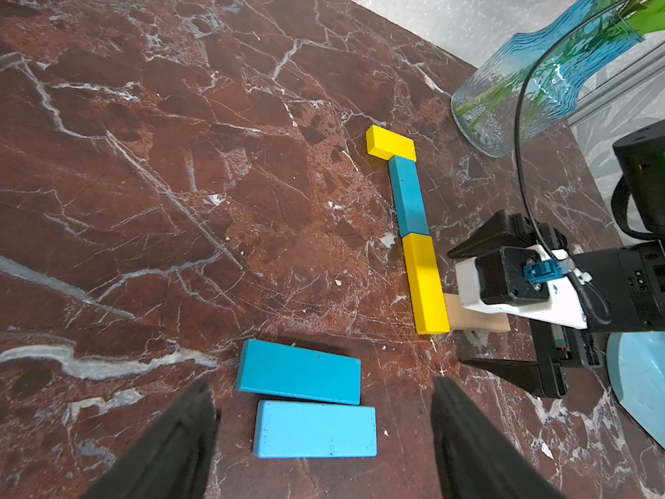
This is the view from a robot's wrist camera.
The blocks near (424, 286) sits 23.1 centimeters from the gripper's fingertips.
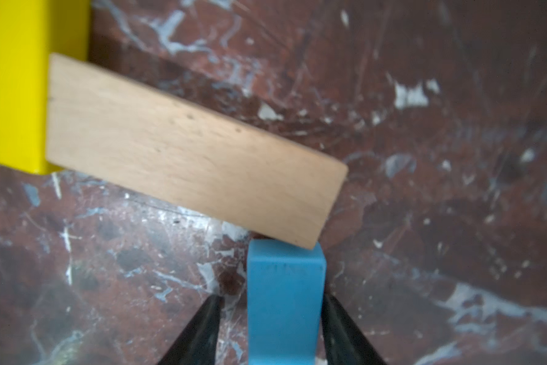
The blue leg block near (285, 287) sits 2.3 centimeters from the gripper's fingertips.
